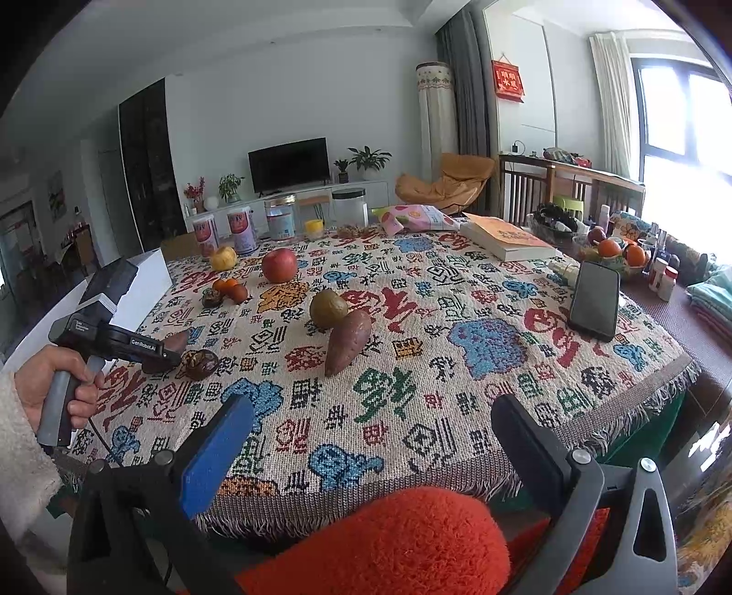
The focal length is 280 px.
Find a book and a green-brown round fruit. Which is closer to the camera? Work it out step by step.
Book: at (507, 237), depth ≈ 51.0 cm
Green-brown round fruit: at (329, 308), depth ≈ 33.1 cm
Comparison: 33.1 < 51.0
Answer: green-brown round fruit
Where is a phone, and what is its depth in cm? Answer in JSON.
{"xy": [595, 299], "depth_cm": 30.8}
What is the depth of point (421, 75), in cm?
205.8
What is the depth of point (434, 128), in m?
2.34
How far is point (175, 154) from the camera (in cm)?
219.2
